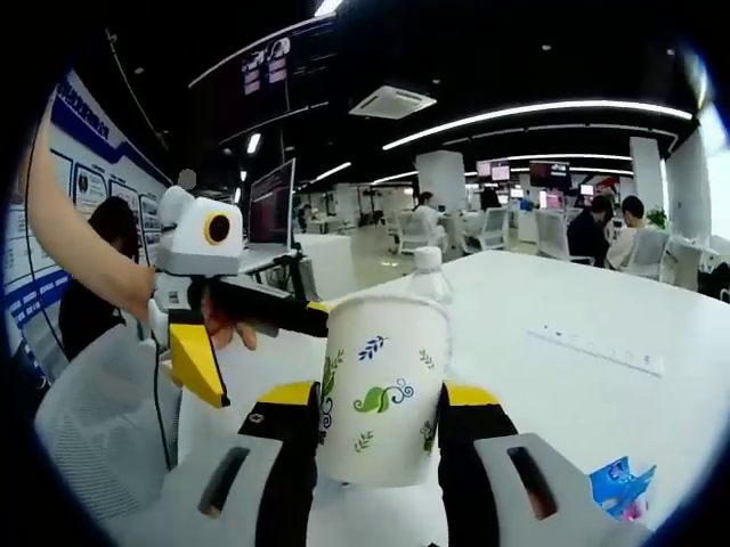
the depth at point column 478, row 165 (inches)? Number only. 124.2
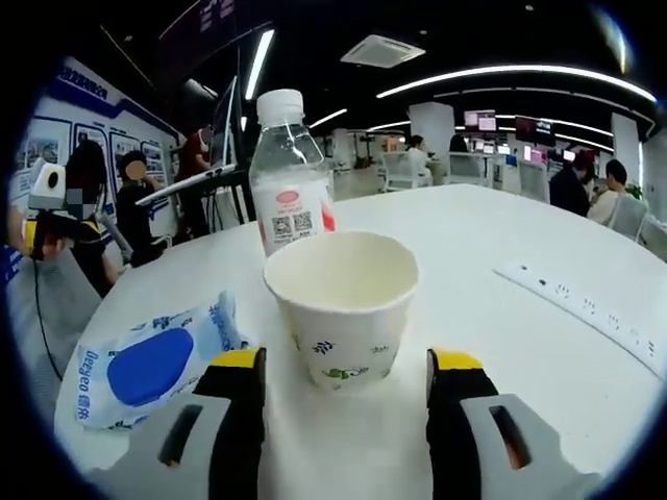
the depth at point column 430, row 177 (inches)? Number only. 103.2
